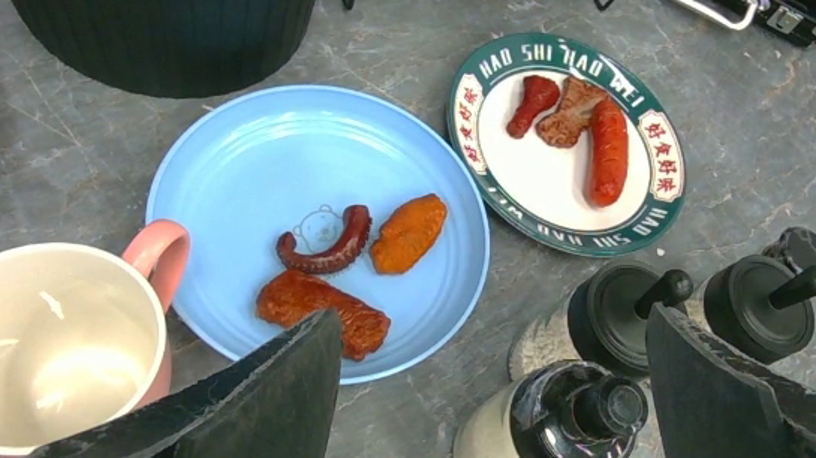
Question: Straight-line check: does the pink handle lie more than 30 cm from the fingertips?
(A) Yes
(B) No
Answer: (B)

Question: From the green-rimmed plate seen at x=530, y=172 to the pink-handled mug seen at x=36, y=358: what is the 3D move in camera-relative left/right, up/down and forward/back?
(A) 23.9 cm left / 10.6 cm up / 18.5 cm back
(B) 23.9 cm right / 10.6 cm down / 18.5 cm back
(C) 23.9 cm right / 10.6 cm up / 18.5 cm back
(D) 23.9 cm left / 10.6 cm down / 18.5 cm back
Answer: (D)

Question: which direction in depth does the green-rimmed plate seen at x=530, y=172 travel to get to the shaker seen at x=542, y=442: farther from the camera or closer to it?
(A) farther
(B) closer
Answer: (B)

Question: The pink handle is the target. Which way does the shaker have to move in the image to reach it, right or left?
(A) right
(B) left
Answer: (B)

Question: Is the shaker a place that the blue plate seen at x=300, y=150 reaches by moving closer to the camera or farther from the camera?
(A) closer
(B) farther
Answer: (A)

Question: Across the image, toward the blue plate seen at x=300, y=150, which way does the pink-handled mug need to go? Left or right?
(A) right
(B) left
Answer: (A)

